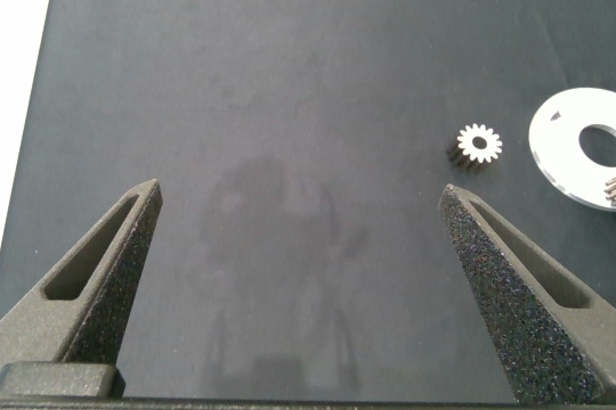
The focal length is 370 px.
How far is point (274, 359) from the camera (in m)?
0.319
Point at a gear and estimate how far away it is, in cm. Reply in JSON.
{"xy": [473, 152], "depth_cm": 35.5}
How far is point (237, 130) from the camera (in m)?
0.396
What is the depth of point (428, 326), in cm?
32.7
